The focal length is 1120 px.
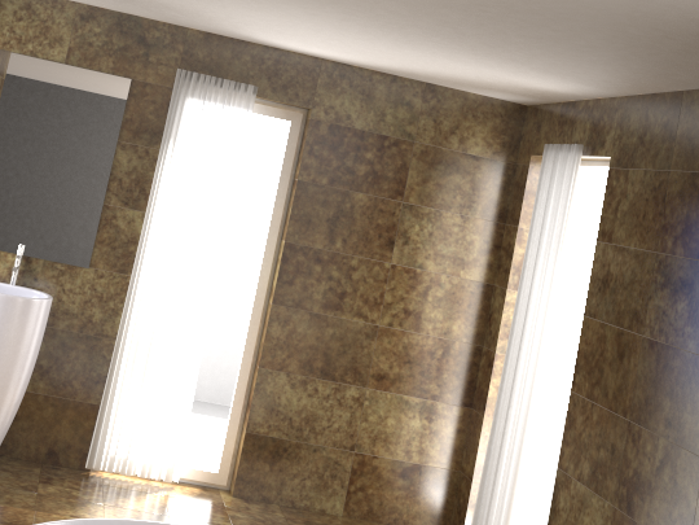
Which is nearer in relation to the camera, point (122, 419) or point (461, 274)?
point (122, 419)

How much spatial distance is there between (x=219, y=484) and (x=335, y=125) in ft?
6.96

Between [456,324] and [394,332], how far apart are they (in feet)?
1.22

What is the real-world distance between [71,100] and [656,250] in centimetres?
317

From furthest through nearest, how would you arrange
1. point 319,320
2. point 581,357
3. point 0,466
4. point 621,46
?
point 319,320 → point 0,466 → point 581,357 → point 621,46

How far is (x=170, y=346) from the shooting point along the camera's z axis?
20.8 ft

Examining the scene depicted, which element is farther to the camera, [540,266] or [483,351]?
[483,351]

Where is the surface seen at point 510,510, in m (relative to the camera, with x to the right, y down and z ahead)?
(0.78, 1.19, 5.95)

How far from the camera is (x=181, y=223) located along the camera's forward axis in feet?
20.6

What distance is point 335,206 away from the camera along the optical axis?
6.51 metres

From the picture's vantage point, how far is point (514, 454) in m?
6.05

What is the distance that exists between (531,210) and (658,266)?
5.34 ft

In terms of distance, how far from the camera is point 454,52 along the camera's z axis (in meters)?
5.18

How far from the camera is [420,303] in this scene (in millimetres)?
6679

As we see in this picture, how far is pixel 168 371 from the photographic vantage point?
6352 millimetres

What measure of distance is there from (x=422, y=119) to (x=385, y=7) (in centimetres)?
226

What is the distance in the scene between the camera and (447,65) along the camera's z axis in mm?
5672

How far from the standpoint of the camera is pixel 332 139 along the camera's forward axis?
647cm

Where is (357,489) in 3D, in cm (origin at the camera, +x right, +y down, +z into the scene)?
(3, 124, 670)

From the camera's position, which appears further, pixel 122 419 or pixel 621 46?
pixel 122 419

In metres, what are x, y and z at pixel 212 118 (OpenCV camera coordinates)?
(-0.77, -0.80, 6.28)

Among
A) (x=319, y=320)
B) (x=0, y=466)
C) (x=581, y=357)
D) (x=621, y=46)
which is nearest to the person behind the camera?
(x=621, y=46)

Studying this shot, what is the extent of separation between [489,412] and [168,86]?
2564 mm
